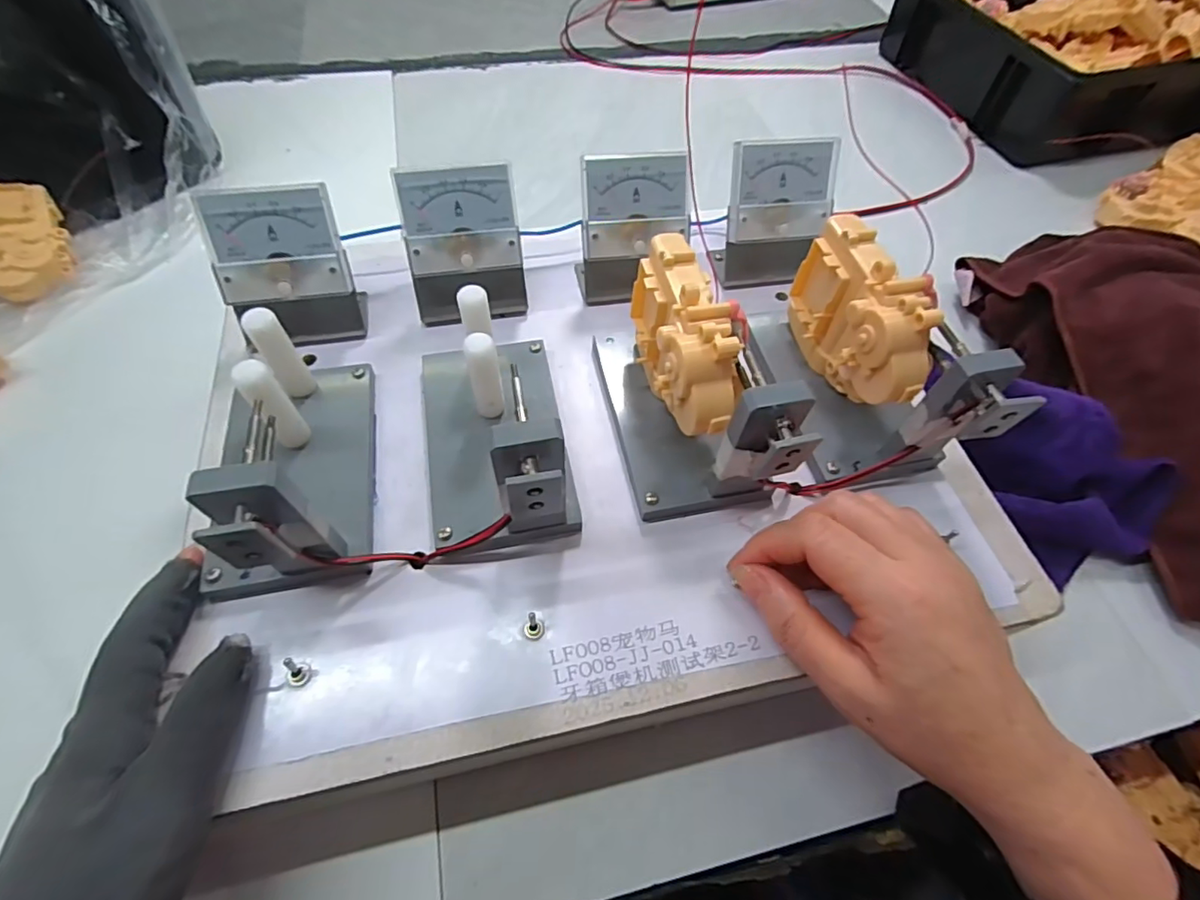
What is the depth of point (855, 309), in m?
0.268
